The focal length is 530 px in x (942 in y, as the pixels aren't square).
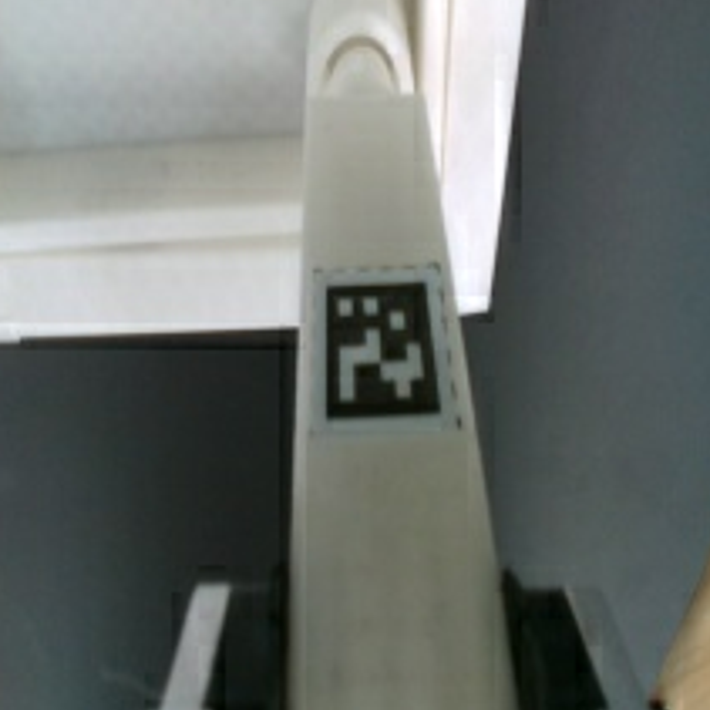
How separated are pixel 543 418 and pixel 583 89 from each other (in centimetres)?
9.8

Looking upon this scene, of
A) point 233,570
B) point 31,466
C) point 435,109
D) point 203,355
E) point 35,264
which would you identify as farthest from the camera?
point 233,570

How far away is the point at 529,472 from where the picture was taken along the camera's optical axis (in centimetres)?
27.4

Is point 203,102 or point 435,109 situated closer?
point 435,109

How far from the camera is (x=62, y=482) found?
0.271 metres

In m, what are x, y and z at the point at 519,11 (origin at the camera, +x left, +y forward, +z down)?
(-0.047, 0.152, -0.055)

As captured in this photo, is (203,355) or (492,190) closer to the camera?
(492,190)

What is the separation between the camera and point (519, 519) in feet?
0.946

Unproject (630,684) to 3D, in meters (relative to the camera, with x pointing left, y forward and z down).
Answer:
(-0.037, 0.071, 0.025)

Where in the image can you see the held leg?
(381, 378)

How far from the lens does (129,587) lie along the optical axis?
0.307 meters

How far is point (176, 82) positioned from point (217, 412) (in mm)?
95

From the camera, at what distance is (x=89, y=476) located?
0.270 metres

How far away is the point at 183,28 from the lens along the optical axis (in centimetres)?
18.0

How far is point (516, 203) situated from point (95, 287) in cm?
15.8

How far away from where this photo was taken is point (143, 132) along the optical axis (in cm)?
19.5

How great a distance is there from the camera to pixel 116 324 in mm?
194
